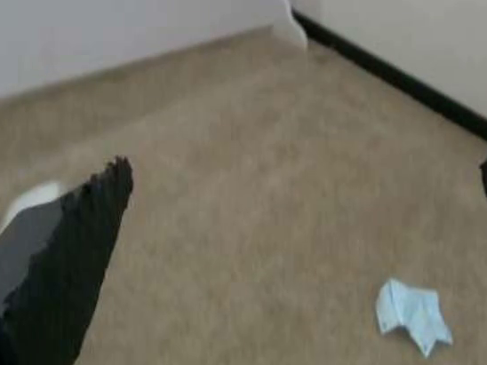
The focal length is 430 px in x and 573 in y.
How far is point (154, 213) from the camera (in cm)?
69.5
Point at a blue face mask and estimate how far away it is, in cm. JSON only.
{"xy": [413, 313], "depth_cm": 64.9}
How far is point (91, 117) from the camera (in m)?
0.83
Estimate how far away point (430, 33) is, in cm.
127.1
